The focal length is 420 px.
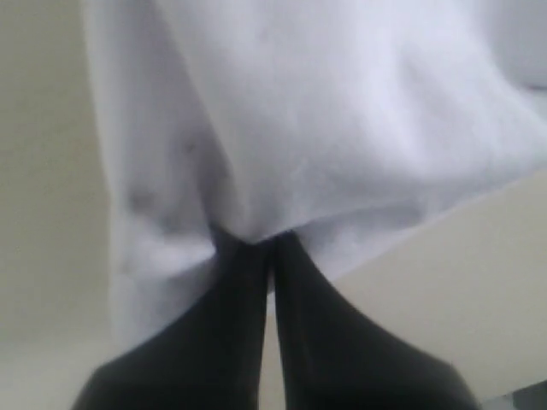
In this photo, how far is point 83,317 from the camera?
128 millimetres

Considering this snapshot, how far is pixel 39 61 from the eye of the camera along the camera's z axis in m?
0.09

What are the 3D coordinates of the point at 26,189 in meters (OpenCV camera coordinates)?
(-0.058, 0.001, 0.100)

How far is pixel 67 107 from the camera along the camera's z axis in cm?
9.4

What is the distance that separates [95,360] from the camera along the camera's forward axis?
0.461ft

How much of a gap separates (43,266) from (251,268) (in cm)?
5.6

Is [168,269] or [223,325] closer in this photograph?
[223,325]

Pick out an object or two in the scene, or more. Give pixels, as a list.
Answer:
- white T-shirt (342, 128)

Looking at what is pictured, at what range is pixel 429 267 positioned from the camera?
0.15 meters

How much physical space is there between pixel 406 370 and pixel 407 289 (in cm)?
9.1

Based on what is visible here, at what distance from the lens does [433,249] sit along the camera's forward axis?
0.14 m

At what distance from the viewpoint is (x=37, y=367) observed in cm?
13.7

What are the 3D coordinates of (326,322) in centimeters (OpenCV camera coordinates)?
(1.0, 2.6, 7.9)

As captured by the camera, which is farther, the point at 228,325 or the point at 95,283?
the point at 95,283

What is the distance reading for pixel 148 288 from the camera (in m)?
0.13

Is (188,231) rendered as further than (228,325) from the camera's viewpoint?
Yes

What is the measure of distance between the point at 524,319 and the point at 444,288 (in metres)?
0.05
